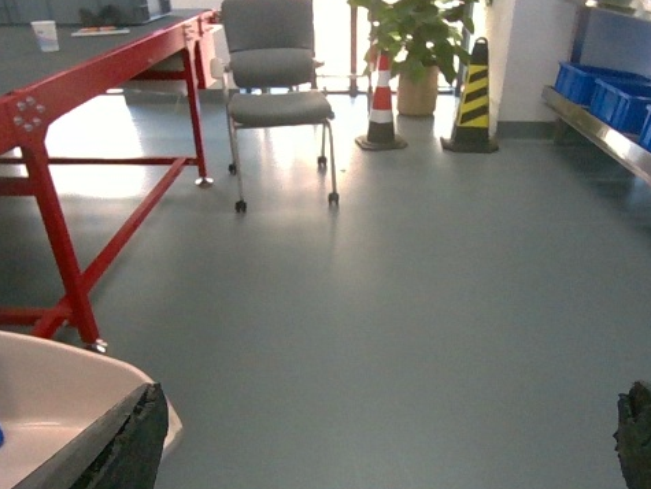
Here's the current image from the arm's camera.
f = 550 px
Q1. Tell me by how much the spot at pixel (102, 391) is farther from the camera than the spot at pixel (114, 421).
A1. The spot at pixel (102, 391) is 182 mm farther back.

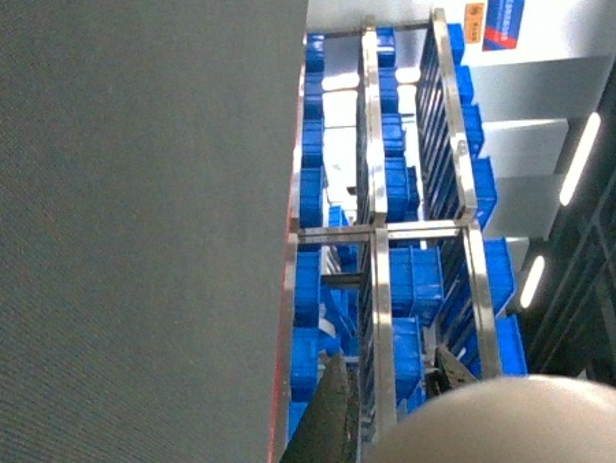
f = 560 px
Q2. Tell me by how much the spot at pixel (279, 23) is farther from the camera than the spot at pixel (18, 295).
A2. The spot at pixel (279, 23) is 628 mm farther back.

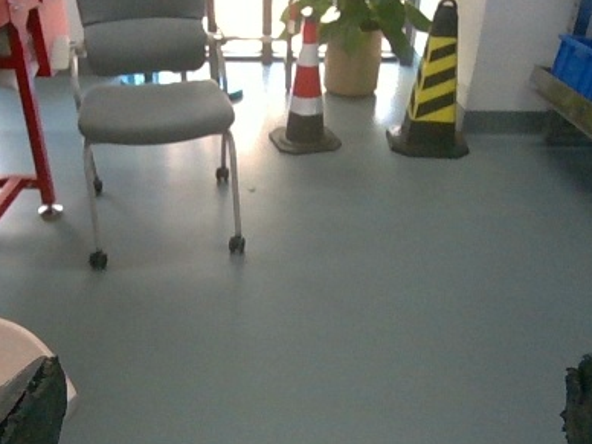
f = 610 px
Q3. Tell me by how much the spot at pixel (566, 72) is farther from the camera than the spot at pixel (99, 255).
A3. The spot at pixel (566, 72) is 640 mm farther back.

